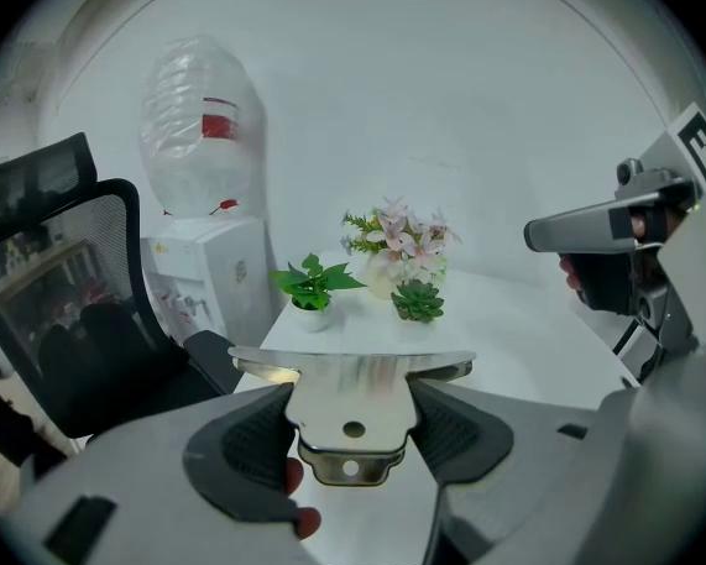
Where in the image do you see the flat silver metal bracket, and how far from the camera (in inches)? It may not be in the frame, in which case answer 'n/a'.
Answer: (351, 403), 2.2 inches
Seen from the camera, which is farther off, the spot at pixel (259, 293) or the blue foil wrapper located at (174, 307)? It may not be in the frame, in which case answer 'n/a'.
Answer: n/a
